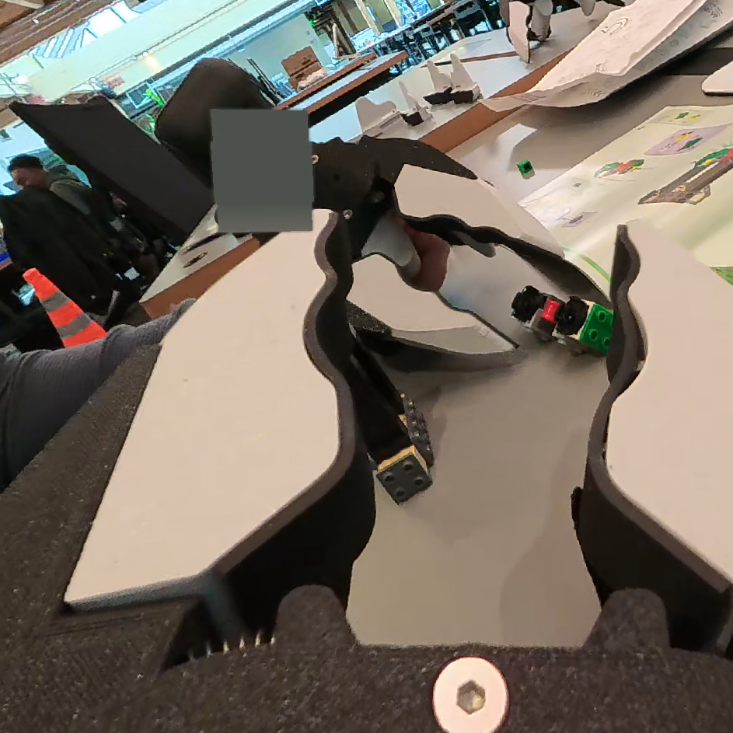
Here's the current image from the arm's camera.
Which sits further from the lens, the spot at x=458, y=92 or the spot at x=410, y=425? the spot at x=458, y=92
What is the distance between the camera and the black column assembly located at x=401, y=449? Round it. about 25 cm
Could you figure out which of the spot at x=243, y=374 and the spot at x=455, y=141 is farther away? the spot at x=455, y=141
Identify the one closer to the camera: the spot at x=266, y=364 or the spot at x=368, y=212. the spot at x=266, y=364
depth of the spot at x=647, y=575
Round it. about 7 cm
